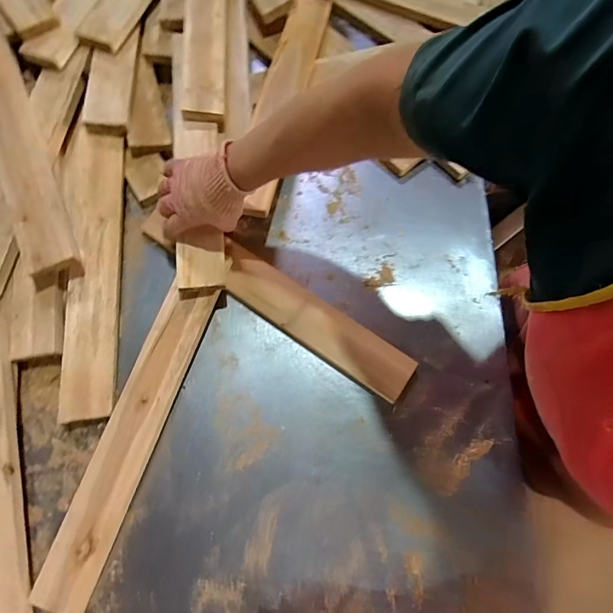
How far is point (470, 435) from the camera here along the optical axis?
1.747ft

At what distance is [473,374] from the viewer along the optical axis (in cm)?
56.2

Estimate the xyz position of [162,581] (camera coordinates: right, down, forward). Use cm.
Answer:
(-18.7, 35.9, 49.0)

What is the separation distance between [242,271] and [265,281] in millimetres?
44

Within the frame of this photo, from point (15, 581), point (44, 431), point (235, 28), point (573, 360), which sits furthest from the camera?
point (235, 28)

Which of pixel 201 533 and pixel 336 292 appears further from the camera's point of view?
pixel 336 292

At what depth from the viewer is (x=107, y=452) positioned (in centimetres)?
52.9

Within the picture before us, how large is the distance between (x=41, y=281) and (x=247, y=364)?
33.1 centimetres

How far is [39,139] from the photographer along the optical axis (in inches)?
25.78

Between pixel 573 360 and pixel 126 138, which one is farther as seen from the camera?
pixel 126 138

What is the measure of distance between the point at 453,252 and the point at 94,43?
72.5 cm

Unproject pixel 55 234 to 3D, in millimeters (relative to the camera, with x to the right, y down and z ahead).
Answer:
(-367, -103, 576)

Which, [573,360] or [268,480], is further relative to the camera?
[268,480]

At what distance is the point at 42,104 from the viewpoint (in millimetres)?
691

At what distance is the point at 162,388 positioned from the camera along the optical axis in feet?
1.786

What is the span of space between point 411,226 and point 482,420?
0.336 m

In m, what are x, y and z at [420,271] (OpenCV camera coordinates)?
(0.189, -0.055, 0.630)

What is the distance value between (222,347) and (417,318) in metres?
0.308

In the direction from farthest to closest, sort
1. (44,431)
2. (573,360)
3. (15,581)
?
(44,431) > (15,581) > (573,360)

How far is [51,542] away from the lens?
1.694ft

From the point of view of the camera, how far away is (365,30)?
825mm

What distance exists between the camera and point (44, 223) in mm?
568

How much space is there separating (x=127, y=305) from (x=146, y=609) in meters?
0.417
